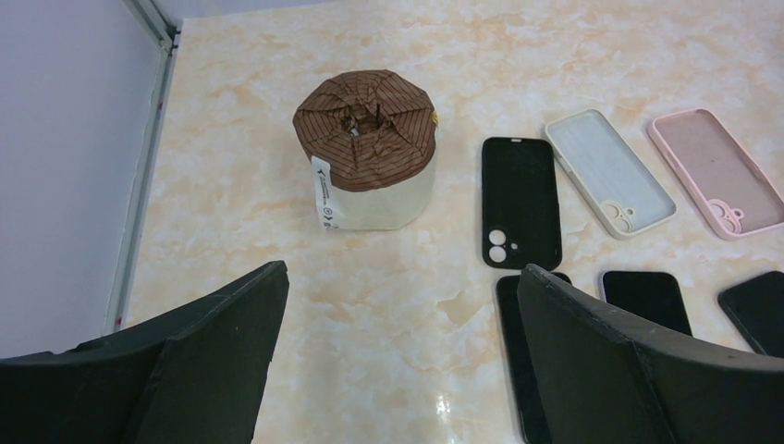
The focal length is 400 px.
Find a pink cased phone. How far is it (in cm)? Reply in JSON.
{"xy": [736, 196], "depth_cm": 40.9}
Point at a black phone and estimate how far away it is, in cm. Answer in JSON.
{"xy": [520, 217], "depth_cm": 40.8}
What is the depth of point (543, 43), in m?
0.517
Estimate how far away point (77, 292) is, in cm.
40.1
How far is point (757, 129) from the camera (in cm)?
44.3
